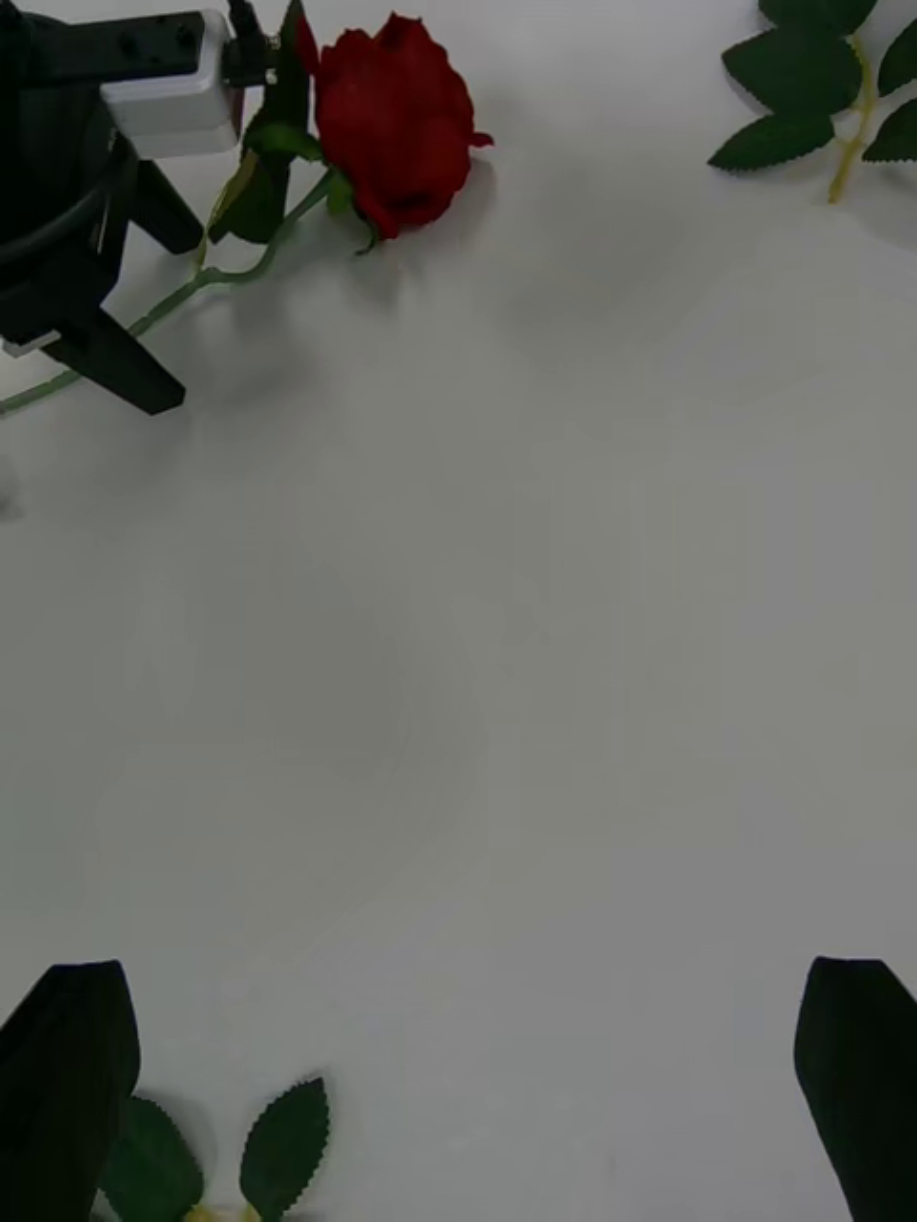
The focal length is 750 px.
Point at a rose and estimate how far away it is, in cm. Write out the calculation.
Location: (392, 115)
Endpoints: (330, 162), (463, 82)
Size in pixels = sqrt((463 - 330)^2 + (162 - 82)^2) = 155 px
True size: about 6.5 cm
Distance = focal length * true size / size in pixels = 750 * 6.5 / 155 = 31.5 cm
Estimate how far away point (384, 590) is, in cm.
30.6
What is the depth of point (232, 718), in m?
0.313
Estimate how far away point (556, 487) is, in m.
0.295
